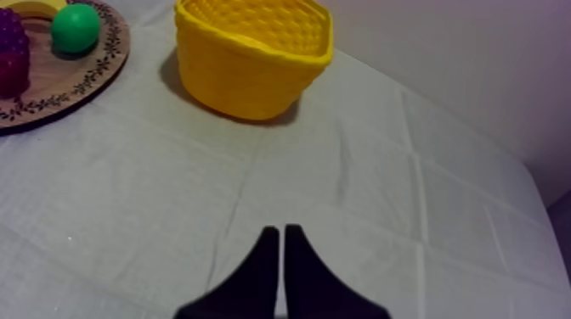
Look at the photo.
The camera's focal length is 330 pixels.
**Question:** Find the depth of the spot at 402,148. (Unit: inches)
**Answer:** Around 19.1 in

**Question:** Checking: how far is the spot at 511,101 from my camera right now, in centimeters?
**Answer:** Around 60.8 cm

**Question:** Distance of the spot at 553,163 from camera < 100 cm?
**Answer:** Yes

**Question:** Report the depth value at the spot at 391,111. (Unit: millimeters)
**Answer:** Around 545 mm

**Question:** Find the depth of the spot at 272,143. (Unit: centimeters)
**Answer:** Around 38.2 cm

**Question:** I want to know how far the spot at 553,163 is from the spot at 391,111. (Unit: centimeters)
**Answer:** Around 55.5 cm

